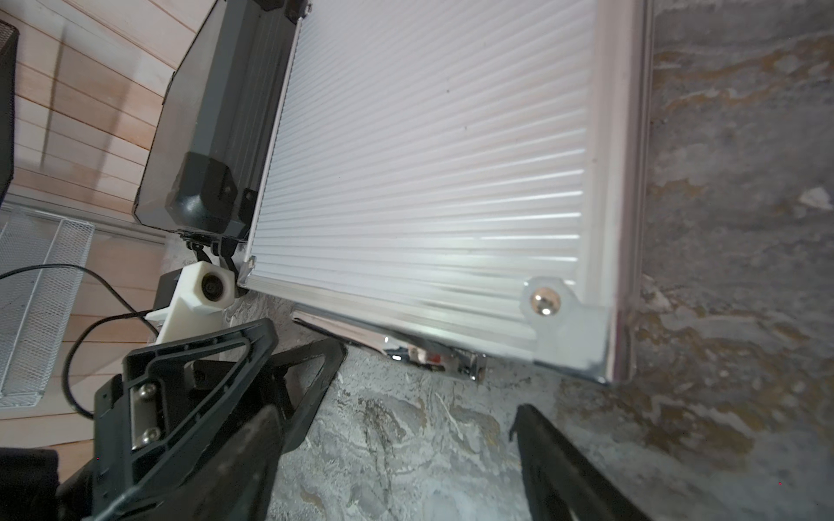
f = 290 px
To line the gripper up with the ribbed silver case near (428, 157) in its own frame, it must move 7.0cm up.
The left/right gap between the gripper fingers and the ribbed silver case near (428, 157) measures 0.9cm to the right.
Along where the gripper points, the separation between its tips and the ribbed silver case near (428, 157) is 5.0cm.
